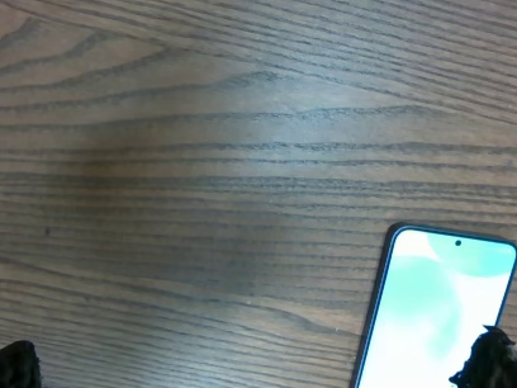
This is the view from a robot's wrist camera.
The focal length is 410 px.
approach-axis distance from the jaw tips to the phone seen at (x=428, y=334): 11.4 cm
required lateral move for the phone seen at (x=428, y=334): right
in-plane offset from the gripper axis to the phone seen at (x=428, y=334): 10.7 cm right, 9.1 cm down
